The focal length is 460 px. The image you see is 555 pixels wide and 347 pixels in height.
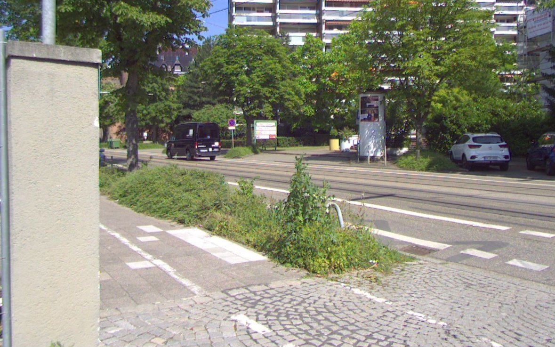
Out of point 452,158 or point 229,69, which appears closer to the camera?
point 452,158

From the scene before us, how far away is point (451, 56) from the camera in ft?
73.4

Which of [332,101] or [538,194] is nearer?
[538,194]

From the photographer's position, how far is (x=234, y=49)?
3881 cm

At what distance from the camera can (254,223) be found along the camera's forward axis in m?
7.67

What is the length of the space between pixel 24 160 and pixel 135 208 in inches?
286

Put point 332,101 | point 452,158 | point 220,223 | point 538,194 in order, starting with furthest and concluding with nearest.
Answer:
point 332,101 → point 452,158 → point 538,194 → point 220,223

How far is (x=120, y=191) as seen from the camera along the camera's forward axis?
1140 centimetres

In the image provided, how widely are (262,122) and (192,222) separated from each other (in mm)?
52172

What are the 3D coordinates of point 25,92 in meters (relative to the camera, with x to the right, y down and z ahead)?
(-1.40, -0.43, 2.50)

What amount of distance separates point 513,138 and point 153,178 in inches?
862

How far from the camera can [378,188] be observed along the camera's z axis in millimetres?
13183

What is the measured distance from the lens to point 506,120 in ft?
85.4

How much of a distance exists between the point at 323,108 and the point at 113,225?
43.8 metres

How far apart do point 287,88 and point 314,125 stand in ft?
37.9

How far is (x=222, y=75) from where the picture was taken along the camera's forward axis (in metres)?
38.2

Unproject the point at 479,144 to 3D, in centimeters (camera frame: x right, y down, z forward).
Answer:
(869, -121, 2029)

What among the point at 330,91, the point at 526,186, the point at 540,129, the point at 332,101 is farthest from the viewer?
the point at 332,101

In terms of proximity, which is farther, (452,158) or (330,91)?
(330,91)

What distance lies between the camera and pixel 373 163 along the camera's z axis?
951 inches

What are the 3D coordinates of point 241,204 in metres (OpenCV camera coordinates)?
(-0.66, 0.54, 8.41)

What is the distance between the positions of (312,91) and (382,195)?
38.0 meters

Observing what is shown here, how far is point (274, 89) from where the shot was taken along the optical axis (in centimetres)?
3808
